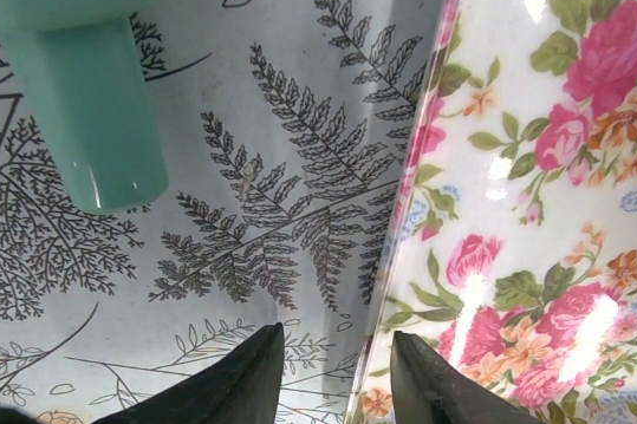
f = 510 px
To grasp the teal bottle near (62,32), the jaws have to slide left.
